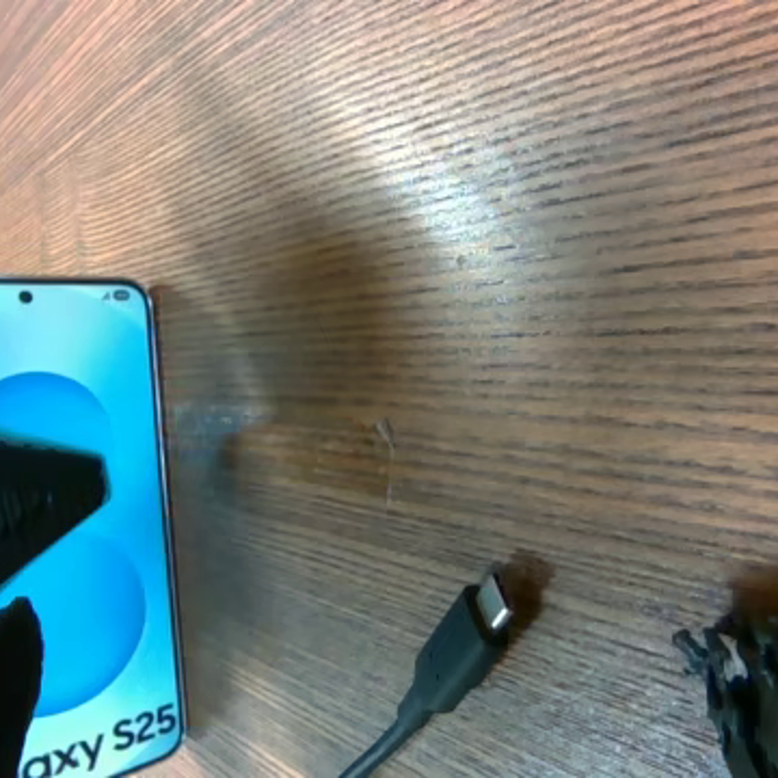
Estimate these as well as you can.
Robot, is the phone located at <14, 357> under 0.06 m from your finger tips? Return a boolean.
False
